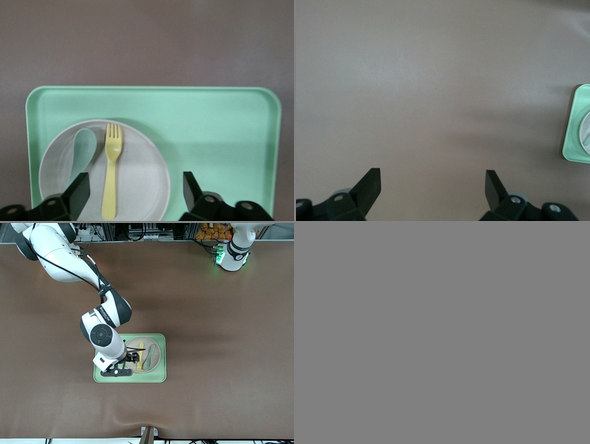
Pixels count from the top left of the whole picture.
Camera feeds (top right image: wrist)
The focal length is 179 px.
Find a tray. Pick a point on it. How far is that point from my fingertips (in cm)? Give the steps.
Where the fingertips would meet: at (433, 180), depth ≈ 16.4 cm
Tray: at (573, 133), depth ≈ 60.7 cm
Ahead = object depth − fingertip depth = 60.7 − 16.4 = 44.3 cm
Right of the fingertips ≈ 45.7 cm
Down from the fingertips ≈ 0.9 cm
Distance = √(ahead² + right² + down²) = √(44.3² + 45.7² + 0.9²) = 63.7 cm
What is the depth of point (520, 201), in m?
0.103
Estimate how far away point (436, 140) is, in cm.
61.0
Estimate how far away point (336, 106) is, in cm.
59.3
